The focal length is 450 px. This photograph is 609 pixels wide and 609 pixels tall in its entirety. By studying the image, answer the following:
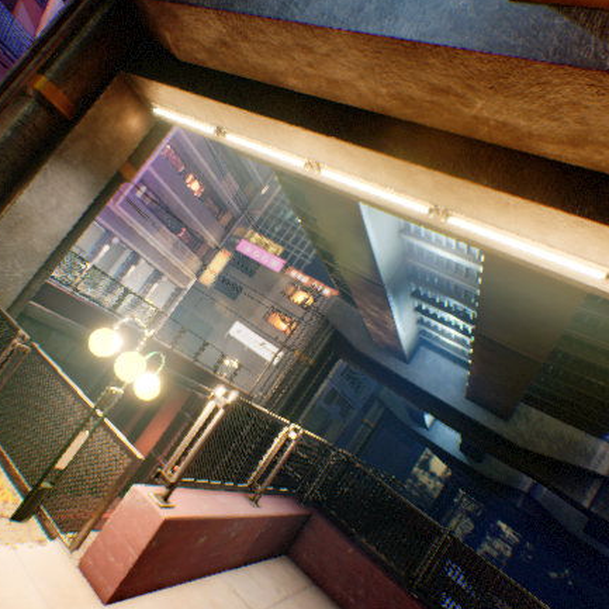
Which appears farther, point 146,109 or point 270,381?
point 270,381

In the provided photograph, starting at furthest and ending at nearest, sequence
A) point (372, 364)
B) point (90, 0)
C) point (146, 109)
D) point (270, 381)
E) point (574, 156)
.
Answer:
1. point (270, 381)
2. point (372, 364)
3. point (146, 109)
4. point (90, 0)
5. point (574, 156)

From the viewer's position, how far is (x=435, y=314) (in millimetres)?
21469

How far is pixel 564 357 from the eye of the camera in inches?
697

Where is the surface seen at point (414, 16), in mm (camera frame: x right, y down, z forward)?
(1313, -3572, 5704)

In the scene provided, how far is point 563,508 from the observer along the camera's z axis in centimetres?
4424

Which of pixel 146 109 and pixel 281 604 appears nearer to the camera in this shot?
pixel 281 604

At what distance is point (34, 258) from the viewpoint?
32.6 feet

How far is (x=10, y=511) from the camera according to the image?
4175 millimetres

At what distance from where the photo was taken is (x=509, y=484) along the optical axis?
45.9 metres

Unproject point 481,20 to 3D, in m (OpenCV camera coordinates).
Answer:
(1.98, -3.26, 5.38)

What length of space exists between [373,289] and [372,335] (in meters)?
7.99

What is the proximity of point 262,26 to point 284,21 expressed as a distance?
53 cm

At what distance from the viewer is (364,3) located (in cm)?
605

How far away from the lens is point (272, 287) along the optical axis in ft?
147

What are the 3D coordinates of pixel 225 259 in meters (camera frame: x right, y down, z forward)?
(-6.38, -3.58, 34.87)

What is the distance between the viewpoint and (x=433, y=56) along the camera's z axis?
559 centimetres

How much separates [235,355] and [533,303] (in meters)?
34.1

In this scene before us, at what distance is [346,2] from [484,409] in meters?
22.2

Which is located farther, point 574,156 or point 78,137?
point 78,137

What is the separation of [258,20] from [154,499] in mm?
6717

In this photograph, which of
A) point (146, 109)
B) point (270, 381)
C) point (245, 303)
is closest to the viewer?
point (146, 109)

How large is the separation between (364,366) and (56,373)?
2428 centimetres
